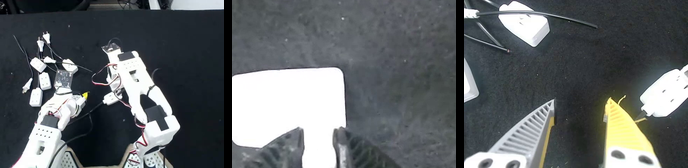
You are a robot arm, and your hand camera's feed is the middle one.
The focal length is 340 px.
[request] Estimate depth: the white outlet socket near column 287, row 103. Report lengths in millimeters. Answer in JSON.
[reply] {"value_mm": 136}
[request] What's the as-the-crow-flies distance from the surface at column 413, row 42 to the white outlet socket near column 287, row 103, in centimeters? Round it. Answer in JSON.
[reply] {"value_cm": 6}
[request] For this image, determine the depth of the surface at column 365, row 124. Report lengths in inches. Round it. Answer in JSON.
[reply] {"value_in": 6}
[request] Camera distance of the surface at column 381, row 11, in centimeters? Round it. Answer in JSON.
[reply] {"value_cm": 13}
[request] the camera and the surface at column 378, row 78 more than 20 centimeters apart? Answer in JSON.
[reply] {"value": false}
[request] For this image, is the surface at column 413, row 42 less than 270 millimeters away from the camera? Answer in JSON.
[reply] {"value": true}
